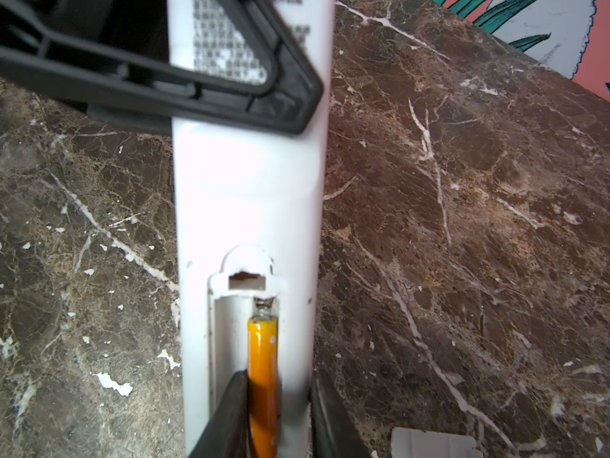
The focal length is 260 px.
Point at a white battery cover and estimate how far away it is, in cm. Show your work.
Pixel: (429, 442)
Endpoints: (390, 442), (476, 442)
Size in pixels = 476 - 390 = 86 px
Real size ≈ 6.3 cm
Distance = focal length · real size / size in pixels = 260 · 6.3 / 86 = 19.0 cm
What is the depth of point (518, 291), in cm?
22.5
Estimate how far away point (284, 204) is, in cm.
8.0
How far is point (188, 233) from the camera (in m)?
0.081
